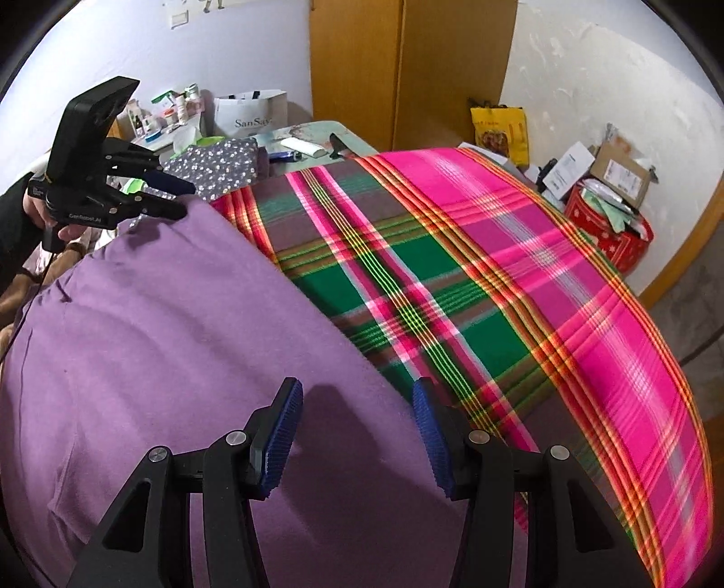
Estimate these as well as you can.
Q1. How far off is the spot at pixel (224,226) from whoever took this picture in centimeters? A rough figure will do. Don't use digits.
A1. nineteen centimetres

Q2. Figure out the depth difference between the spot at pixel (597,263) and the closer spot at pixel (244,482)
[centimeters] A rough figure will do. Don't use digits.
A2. fourteen centimetres

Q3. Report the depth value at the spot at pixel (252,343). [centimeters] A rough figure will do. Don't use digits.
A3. fourteen centimetres

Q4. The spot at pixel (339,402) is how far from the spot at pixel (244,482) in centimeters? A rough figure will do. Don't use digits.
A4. seven centimetres

